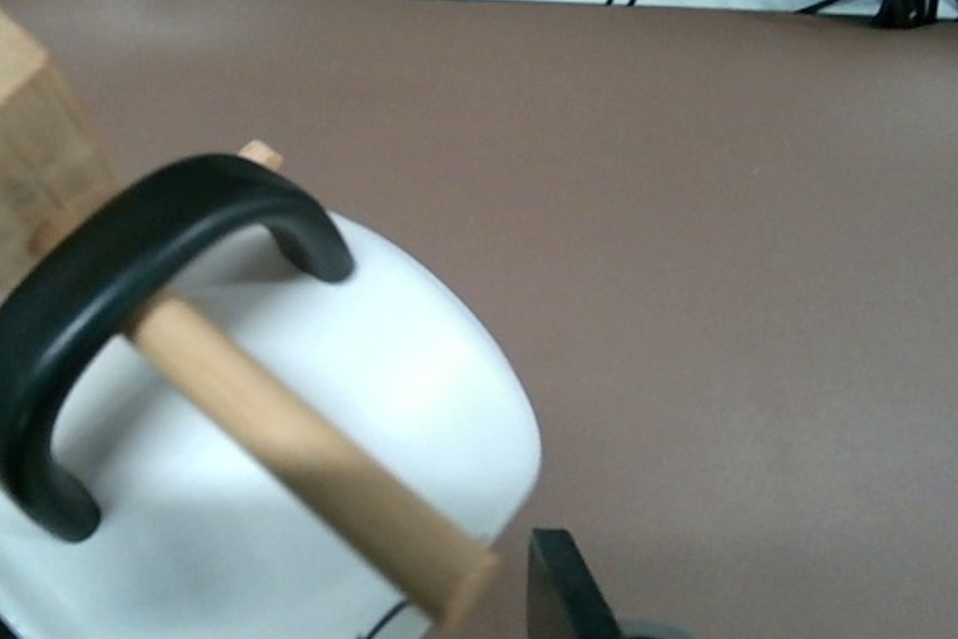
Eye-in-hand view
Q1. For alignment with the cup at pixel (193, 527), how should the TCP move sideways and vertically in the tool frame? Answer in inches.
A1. It needs 0.6 in left and 1.1 in up.

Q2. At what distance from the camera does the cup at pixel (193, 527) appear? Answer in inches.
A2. 4.8 in, roughly.

